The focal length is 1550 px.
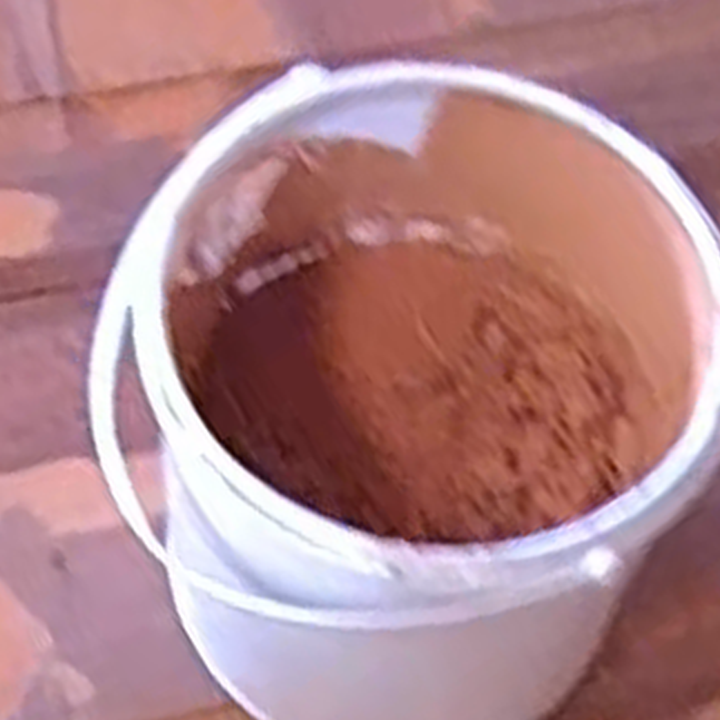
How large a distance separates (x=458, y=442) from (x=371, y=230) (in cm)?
9.3

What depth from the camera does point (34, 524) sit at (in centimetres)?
62.6

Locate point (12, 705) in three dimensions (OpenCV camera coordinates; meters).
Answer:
(-0.132, 0.131, 0.590)

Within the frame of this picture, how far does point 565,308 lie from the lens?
583 mm

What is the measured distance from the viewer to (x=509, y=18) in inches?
31.04

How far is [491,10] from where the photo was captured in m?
0.79

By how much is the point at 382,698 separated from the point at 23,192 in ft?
0.92

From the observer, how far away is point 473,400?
1.838ft

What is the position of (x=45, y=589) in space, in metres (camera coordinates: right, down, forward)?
(-0.124, 0.090, 0.612)

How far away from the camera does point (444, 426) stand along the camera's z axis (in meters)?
0.56

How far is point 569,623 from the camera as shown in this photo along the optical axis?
602mm

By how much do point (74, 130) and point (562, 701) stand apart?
341 millimetres

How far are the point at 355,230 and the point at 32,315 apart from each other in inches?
6.51

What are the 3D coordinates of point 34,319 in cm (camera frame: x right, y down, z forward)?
(-14.2, -1.8, 67.1)

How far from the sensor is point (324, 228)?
1.924 feet

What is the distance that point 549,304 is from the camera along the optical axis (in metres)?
0.58
